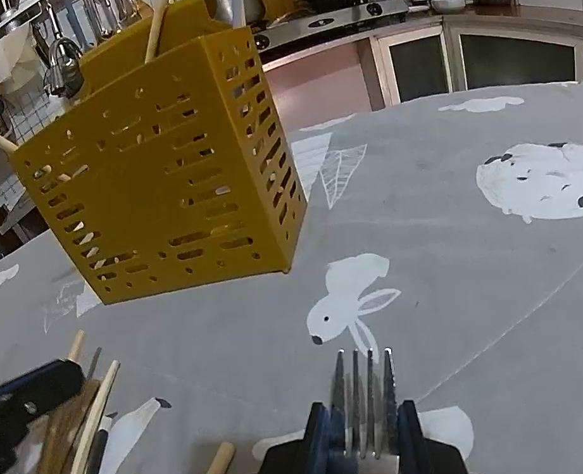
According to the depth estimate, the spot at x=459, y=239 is 18.6 centimetres from the camera.
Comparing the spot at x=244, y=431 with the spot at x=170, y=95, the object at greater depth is the spot at x=170, y=95.
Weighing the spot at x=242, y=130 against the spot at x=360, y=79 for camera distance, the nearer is the spot at x=242, y=130.
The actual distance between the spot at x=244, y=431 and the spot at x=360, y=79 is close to 129.5 centimetres.
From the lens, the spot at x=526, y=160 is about 22.6 centimetres away.
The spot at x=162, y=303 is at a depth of 23.4 centimetres.
